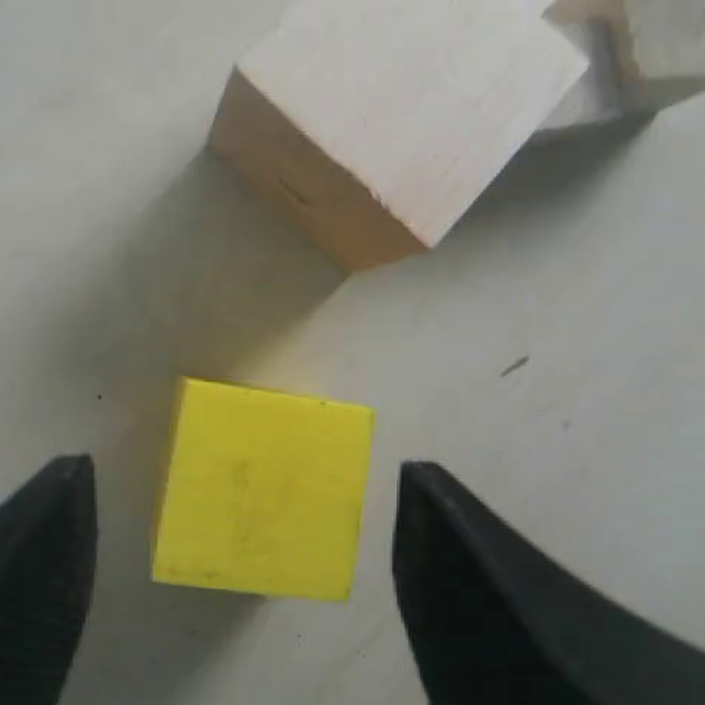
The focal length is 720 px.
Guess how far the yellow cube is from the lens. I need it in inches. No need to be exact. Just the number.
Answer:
8
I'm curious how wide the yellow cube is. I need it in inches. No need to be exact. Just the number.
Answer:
2
